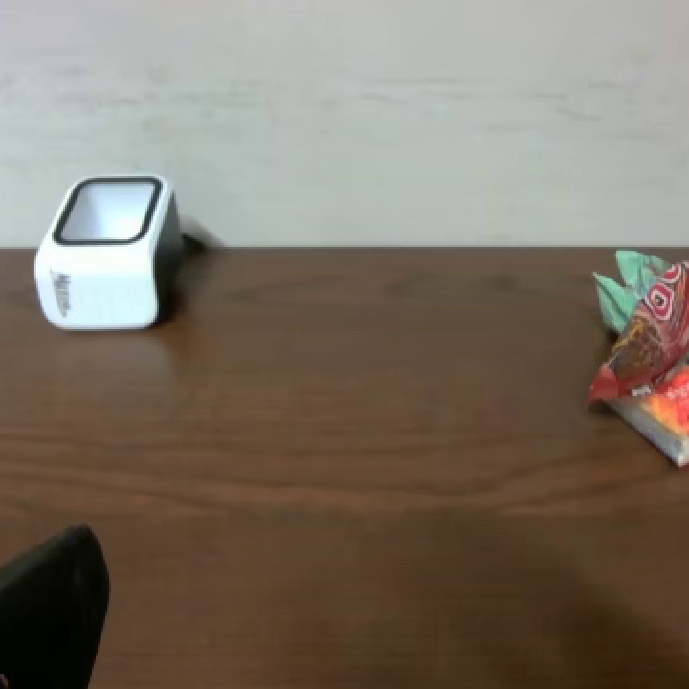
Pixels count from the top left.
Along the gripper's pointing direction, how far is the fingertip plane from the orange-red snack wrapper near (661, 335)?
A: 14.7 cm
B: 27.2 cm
B
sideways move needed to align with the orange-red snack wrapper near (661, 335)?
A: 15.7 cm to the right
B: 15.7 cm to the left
A
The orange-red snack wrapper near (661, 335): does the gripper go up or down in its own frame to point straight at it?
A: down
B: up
A
